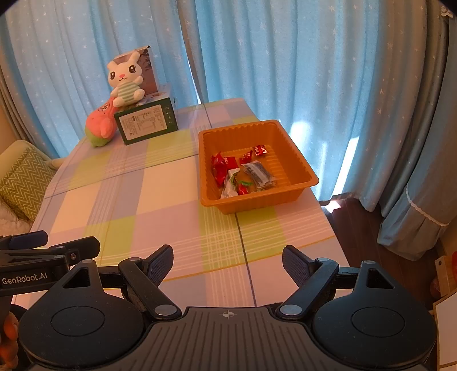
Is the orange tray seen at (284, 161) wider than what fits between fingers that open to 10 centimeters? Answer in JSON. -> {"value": true}
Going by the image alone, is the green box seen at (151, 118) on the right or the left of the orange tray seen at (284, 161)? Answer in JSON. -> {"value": "left"}
